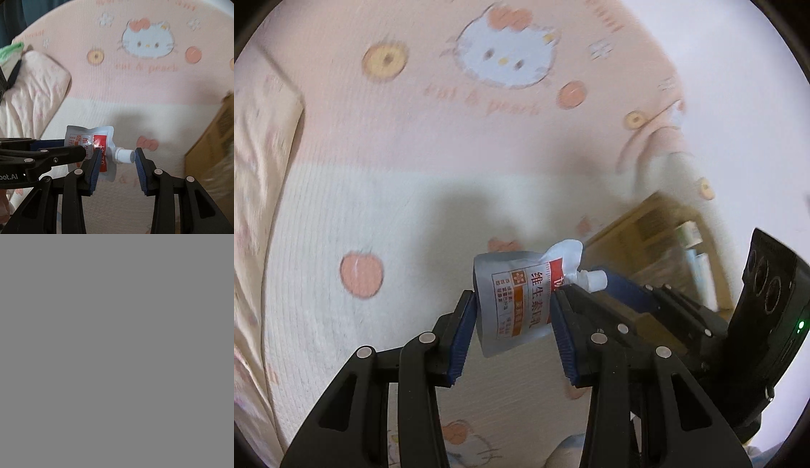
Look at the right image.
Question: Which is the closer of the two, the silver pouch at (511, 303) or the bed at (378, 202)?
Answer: silver pouch

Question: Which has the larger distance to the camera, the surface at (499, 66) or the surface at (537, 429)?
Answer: surface at (499, 66)

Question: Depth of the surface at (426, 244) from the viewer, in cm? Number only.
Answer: 26.2

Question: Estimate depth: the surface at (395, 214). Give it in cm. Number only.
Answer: 25.1

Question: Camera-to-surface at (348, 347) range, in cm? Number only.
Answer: 16.3

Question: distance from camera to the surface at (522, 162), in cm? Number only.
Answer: 40.5

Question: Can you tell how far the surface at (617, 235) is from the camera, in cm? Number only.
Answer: 27.4

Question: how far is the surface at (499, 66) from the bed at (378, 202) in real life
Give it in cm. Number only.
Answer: 28.5

